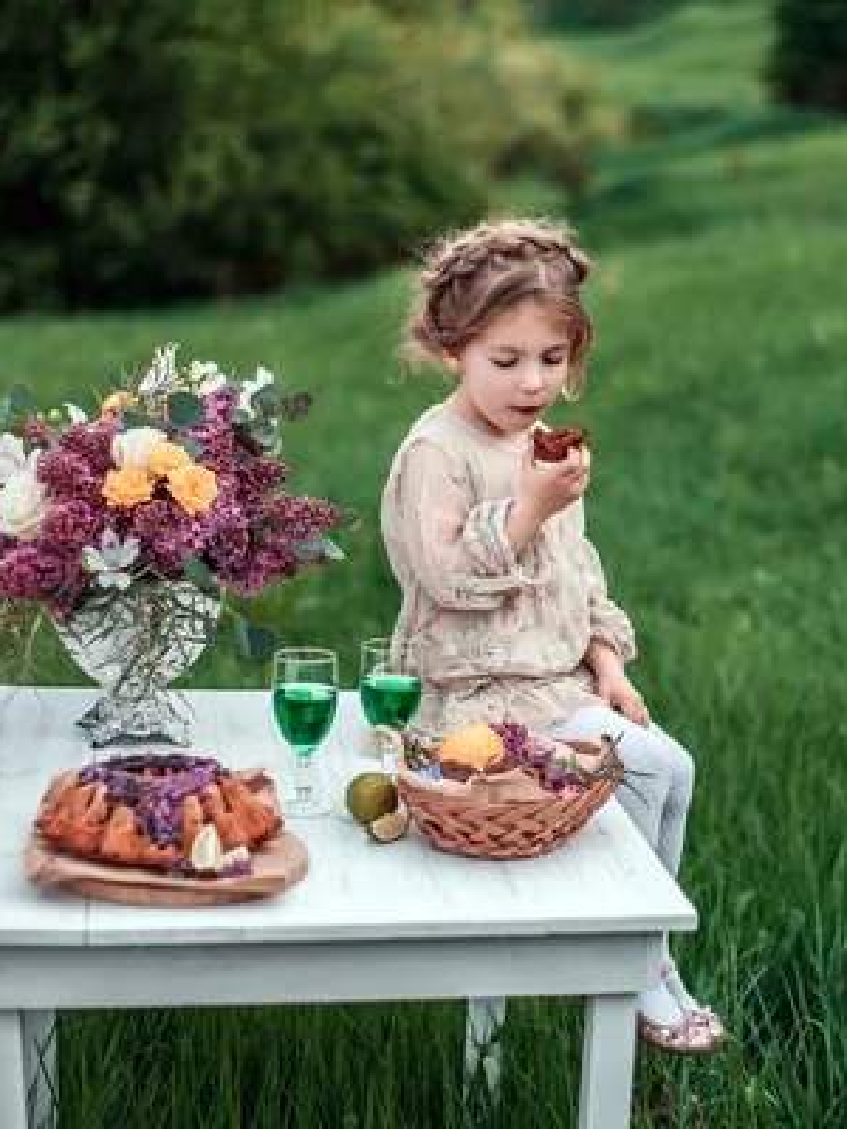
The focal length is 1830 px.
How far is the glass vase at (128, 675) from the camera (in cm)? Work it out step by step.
Endpoints: (55, 623), (217, 623)
Actual span ≈ 27.5 cm
Apparent span = 217 - 55 = 162 px
Distance from the camera = focal length × actual span / apparent span = 1830 × 27.5 / 162 = 310.6 cm
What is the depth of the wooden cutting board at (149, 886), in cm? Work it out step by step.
Endpoints: (25, 871), (309, 865)
Actual span ≈ 37.7 cm
Apparent span = √((309 - 25)² + (871 - 865)²) = 284 px
Distance from the camera = focal length × actual span / apparent span = 1830 × 37.7 / 284 = 242.9 cm
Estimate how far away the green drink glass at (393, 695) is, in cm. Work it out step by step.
Endpoints: (390, 638), (390, 768)
Actual span ≈ 20.9 cm
Apparent span = 768 - 638 = 130 px
Distance from the camera = focal length × actual span / apparent span = 1830 × 20.9 / 130 = 294.2 cm
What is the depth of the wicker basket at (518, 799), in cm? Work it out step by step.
Endpoints: (400, 799), (622, 780)
Actual span ≈ 32.1 cm
Apparent span = √((622 - 400)² + (799 - 780)²) = 223 px
Distance from the camera = focal length × actual span / apparent span = 1830 × 32.1 / 223 = 263.4 cm
